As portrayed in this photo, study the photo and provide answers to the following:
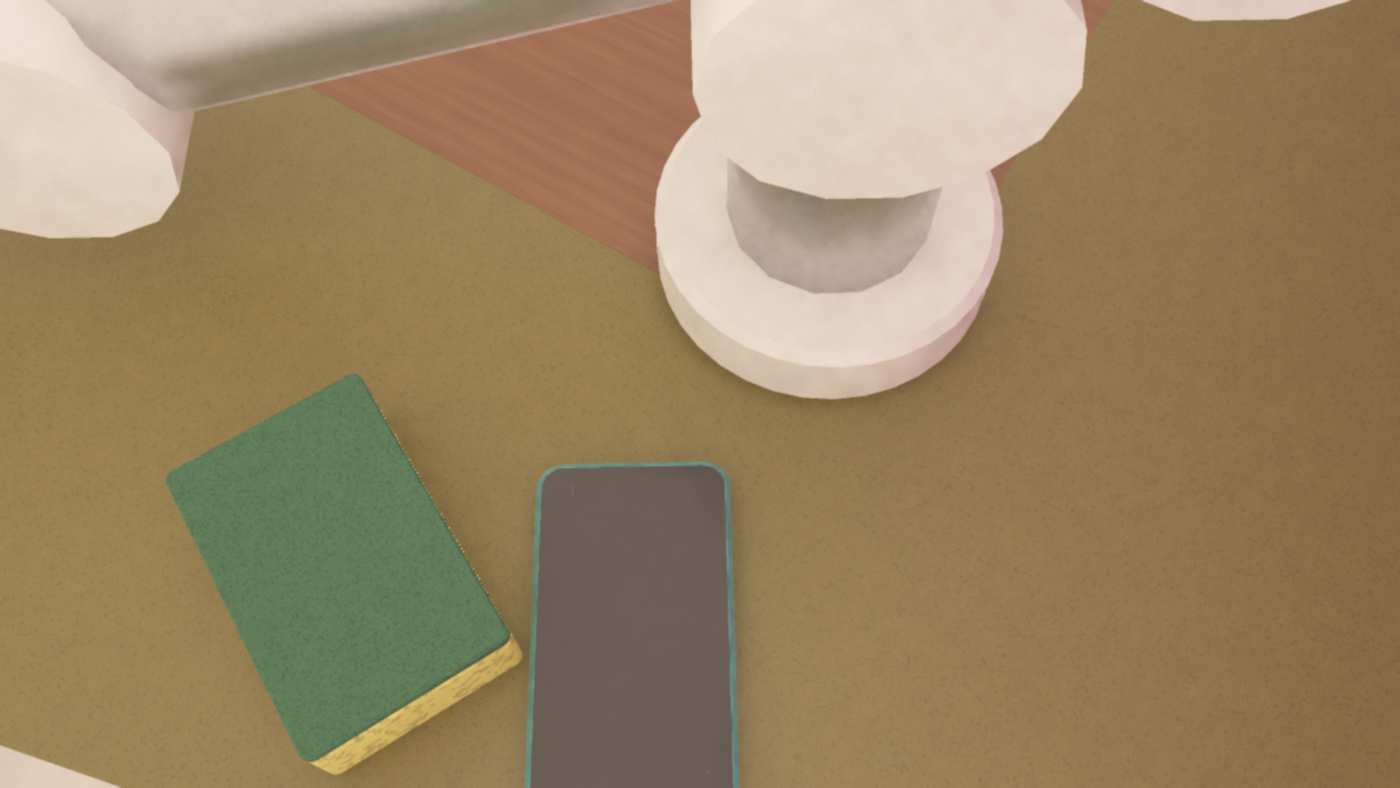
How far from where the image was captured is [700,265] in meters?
0.449

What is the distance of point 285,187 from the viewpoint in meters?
0.507

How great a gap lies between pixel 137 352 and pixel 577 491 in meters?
0.184

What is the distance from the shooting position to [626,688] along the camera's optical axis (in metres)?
0.412

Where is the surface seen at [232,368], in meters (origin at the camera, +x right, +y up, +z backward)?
(-0.179, 0.010, -0.473)

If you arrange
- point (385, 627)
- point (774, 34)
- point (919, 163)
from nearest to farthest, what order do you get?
point (774, 34), point (919, 163), point (385, 627)

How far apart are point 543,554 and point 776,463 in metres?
0.091

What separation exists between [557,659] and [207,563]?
119mm

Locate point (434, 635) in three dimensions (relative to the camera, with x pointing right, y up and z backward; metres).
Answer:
(-0.085, -0.077, -0.394)

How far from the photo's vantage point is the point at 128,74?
0.375m

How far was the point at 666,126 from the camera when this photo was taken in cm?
51.8

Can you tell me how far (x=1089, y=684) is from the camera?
0.419 m

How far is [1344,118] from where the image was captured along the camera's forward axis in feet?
1.696

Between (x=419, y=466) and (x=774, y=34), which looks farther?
(x=419, y=466)

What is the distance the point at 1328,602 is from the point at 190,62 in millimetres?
414

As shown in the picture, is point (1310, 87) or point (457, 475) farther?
point (1310, 87)

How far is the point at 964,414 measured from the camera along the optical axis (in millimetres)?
462

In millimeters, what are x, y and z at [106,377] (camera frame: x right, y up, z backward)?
(-227, 6, -472)

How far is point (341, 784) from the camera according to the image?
16.06 inches

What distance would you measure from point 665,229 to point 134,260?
217 millimetres

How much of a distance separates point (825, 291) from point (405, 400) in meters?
0.163

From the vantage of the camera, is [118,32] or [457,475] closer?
[118,32]

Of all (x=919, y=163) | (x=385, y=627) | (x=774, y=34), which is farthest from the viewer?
(x=385, y=627)
